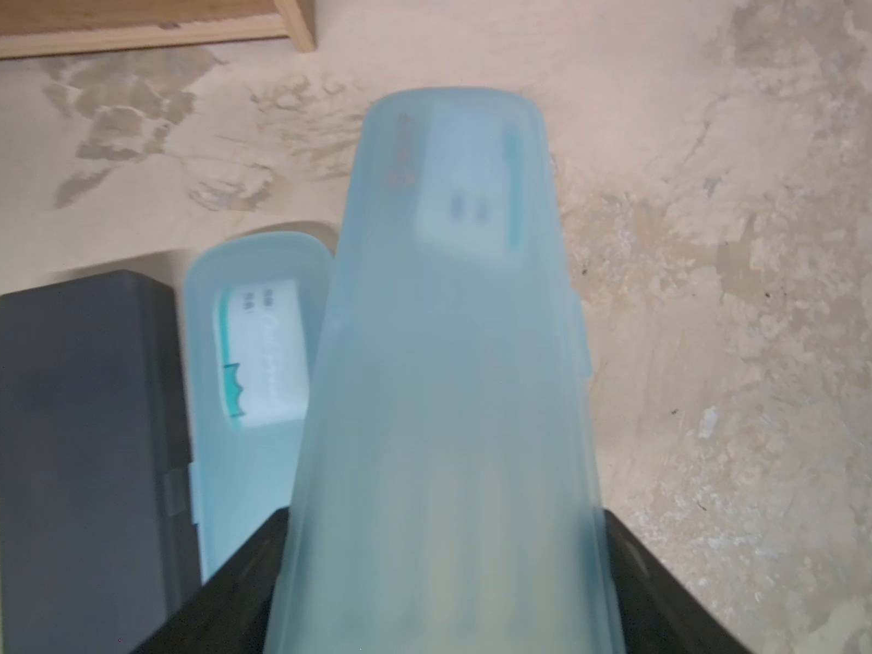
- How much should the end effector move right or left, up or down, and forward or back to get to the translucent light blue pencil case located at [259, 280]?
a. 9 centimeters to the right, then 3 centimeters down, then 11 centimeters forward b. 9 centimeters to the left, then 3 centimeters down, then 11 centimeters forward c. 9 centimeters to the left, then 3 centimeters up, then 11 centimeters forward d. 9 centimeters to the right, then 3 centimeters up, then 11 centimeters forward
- c
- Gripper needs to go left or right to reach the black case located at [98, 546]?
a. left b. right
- a
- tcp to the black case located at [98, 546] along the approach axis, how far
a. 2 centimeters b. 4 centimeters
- b
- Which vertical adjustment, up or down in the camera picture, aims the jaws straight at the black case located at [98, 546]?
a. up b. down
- b
